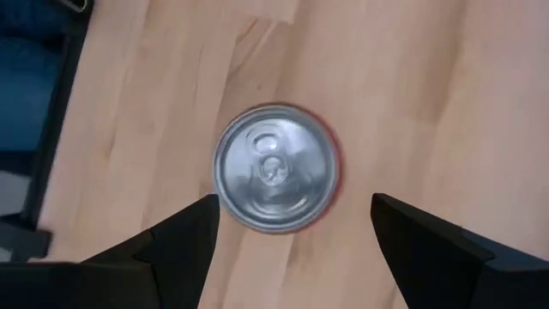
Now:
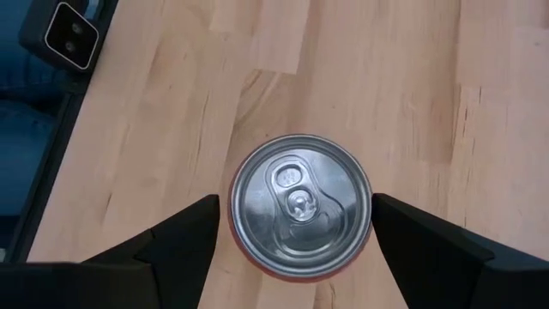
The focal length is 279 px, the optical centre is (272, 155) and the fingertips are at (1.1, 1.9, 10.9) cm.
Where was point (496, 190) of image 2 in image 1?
[480, 150]
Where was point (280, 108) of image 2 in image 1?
[273, 60]
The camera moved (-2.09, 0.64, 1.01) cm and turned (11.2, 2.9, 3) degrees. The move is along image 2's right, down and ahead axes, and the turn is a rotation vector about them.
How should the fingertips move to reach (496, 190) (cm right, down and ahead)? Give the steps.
Match in image 1: (480, 150)
Lens distortion: small
Without the rotation = (480, 150) rotated by (-11.2, -2.9, -3) degrees = (462, 194)
Shift in x = 462 - 496 = -34 px
Pixels from centre = 462 - 272 = 190 px
Depth = (focal length * move right - pixels from centre * move ahead) / shift = (279 * (-2.09) - 190 * 1.01) / (-34) = (-583.11 - 191.9) / (-34) = -775.01 / (-34) = 22.8 cm
Right of the camera ≈ 18.6 cm
Down from the camera ≈ 2.8 cm
From the fingertips = (right, down, depth) - fingertips = (18.6, 2.8, 22.8) - (1.1, 1.9, 10.9) = (17.5, 0.9, 11.9) cm
Between the fingers? no
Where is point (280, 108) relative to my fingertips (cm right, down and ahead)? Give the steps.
Match in image 1: (273, 60)
Lens distortion: small
Without the rotation = (273, 60) rotated by (-11.2, -2.9, -3) degrees = (256, 118)
Shift in x = 256 - 280 = -24 px
Pixels from centre = 256 - 272 = -16 px
Depth = (focal length * move right - pixels from centre * move ahead) / shift = (279 * (-2.09) - (-16) * 1.01) / (-24) = (-583.11 - (-16.16)) / (-24) = -566.95 / (-24) = 23.6 cm
Right of the camera = (x - centre x) * depth / focal length = (280 - 272) * 23.6 / 279 = 0.7 cm
Down from the camera = (y - centre y) * depth / focal length = (108 - 155) * 23.6 / 279 = -4.0 cm
From the fingertips = (right, down, depth) - fingertips = (0.7, -4.0, 23.6) - (1.1, 1.9, 10.9) = (-0.4, -5.9, 12.7) cm
Between the fingers? no
